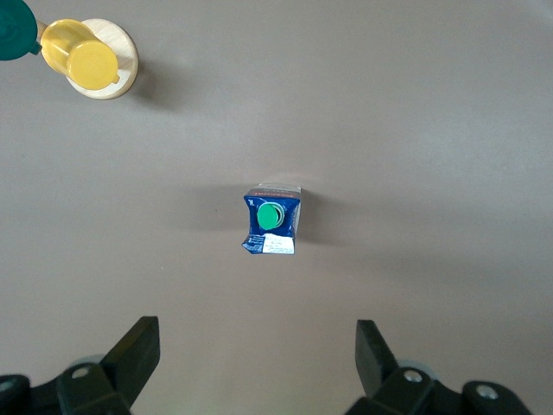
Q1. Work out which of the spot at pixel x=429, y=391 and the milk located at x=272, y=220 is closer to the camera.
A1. The spot at pixel x=429, y=391 is nearer.

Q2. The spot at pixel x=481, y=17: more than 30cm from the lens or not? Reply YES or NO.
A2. YES

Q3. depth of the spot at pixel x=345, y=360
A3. The depth is 65.5cm.

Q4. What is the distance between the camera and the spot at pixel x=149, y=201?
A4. Estimated at 62.2cm.

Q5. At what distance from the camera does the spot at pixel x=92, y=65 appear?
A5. Somewhere near 44.4cm.

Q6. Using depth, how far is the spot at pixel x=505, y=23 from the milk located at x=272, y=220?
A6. Around 51.3cm, point to point.

